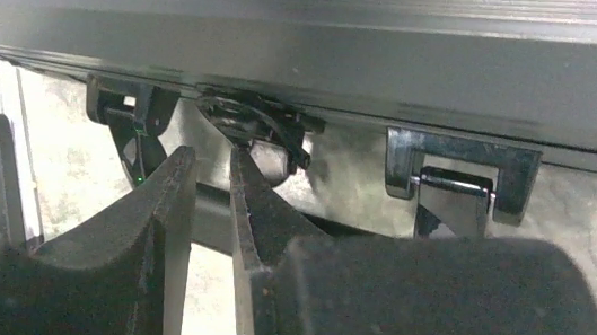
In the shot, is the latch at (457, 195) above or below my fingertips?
In the shot, the latch at (457, 195) is below the fingertips.
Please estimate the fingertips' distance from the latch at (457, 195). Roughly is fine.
7 centimeters in a straight line.
